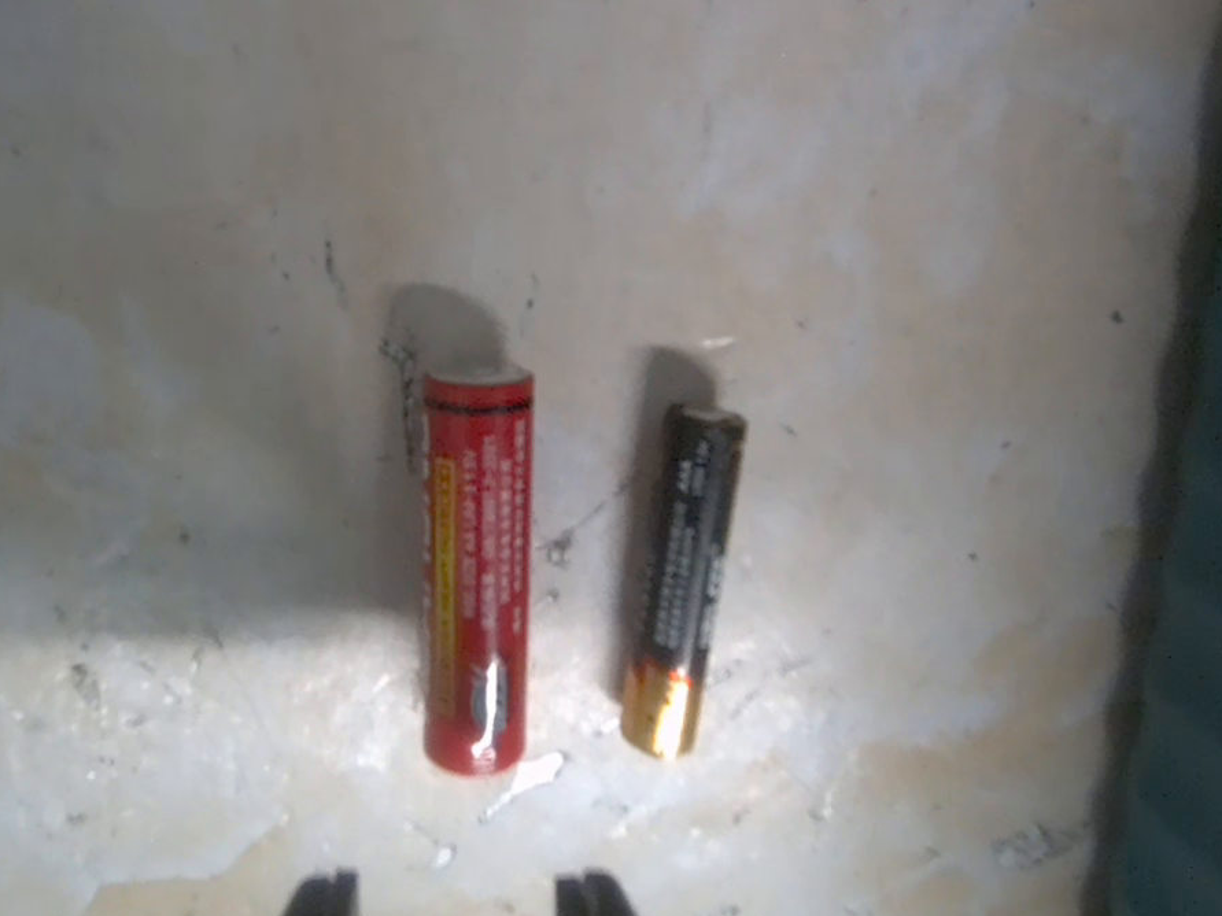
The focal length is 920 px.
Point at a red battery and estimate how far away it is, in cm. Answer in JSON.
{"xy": [479, 571], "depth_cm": 10.9}
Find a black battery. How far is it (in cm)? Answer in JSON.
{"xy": [683, 580], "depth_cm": 11.5}
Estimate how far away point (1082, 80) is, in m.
0.114
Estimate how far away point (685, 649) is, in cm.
11.7
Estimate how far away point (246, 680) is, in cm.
12.3
